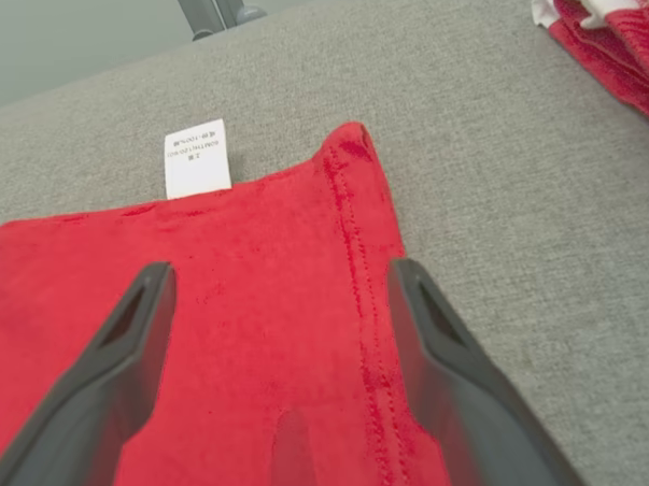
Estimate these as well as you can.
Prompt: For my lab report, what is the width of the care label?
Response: The width across the care label works out to 1.0in.

